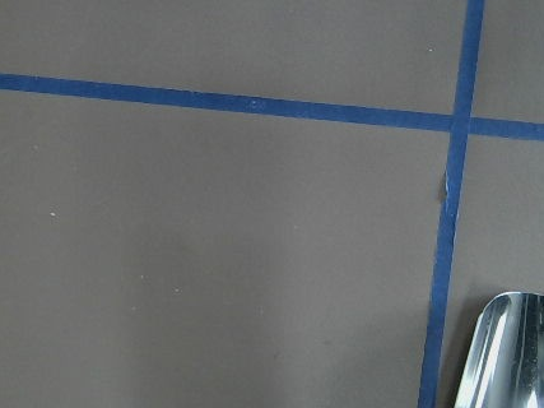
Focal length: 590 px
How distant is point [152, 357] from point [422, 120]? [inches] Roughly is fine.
9 in or so.
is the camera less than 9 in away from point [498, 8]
No.
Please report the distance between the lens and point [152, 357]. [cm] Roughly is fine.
Depth: 36 cm.
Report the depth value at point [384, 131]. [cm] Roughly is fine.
It's about 35 cm away.
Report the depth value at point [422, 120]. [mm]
Somewhere near 348 mm.
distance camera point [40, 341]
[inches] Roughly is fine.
I'd estimate 14 in.
